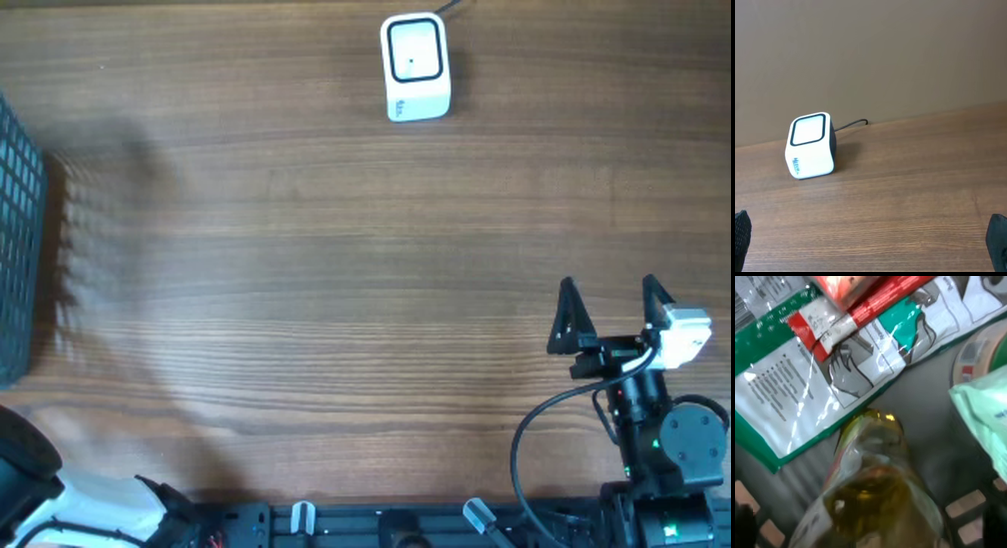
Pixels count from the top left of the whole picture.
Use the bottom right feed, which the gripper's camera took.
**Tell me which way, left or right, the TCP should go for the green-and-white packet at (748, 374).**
Hmm, left.

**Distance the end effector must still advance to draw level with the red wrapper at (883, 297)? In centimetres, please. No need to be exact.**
Around 10 centimetres forward.

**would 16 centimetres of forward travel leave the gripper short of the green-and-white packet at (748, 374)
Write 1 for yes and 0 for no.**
0

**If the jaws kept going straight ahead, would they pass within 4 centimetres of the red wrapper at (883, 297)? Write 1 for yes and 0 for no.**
0

